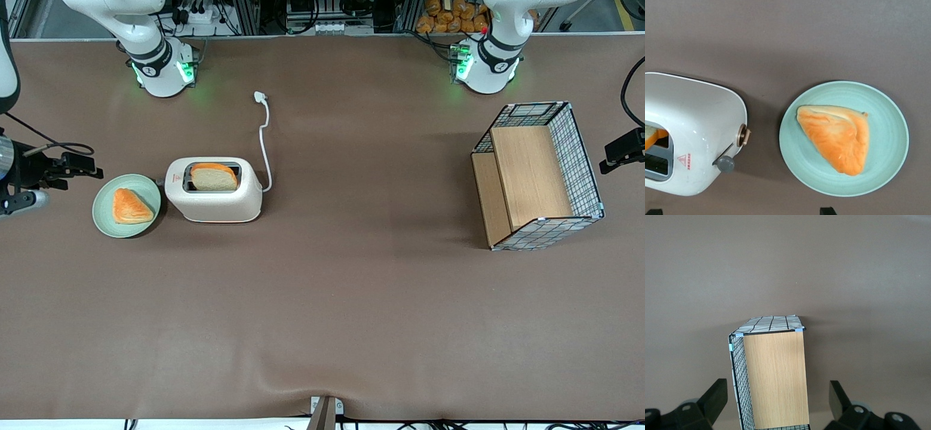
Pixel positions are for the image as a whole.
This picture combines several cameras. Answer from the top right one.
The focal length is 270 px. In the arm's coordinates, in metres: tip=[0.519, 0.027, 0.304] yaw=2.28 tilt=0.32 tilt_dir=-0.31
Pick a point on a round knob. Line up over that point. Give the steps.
Round knob: at (742, 135)
Spot straight below the gripper: (804, 96)
Offset right in the image ≈ -0.095 m
Offset up in the image ≈ -0.062 m
Image right, in the arm's axes = (cos(yaw), sin(yaw)) = (cos(2.28), sin(2.28)) = (-0.651, 0.759)
Image up, in the arm's axes = (-sin(yaw), cos(yaw)) = (-0.759, -0.651)
Move = offset right × image right + offset up × image up = -0.095 × (-0.651, 0.759) + (-0.062) × (-0.759, -0.651) = (0.109, -0.032) m
New position = tip + move = (0.519, 0.027) + (0.109, -0.032) = (0.628, -0.005) m
Length of the move = √(0.109² + (-0.032)²) = 0.114 m
Lined up before moving (within 0.02 m)? 0.114 ≥ 0.02, so no
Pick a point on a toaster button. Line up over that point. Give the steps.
Toaster button: at (723, 164)
Spot straight below the gripper: (804, 96)
Offset right in the image ≈ -0.086 m
Offset up in the image ≈ -0.063 m
Image right, in the arm's axes = (cos(yaw), sin(yaw)) = (cos(2.28), sin(2.28)) = (-0.651, 0.759)
Image up, in the arm's axes = (-sin(yaw), cos(yaw)) = (-0.759, -0.651)
Move = offset right × image right + offset up × image up = -0.086 × (-0.651, 0.759) + (-0.063) × (-0.759, -0.651) = (0.104, -0.024) m
New position = tip + move = (0.519, 0.027) + (0.104, -0.024) = (0.623, 0.003) m
Length of the move = √(0.104² + (-0.024)²) = 0.107 m
Lined up before moving (within 0.02 m)? 0.107 ≥ 0.02, so no
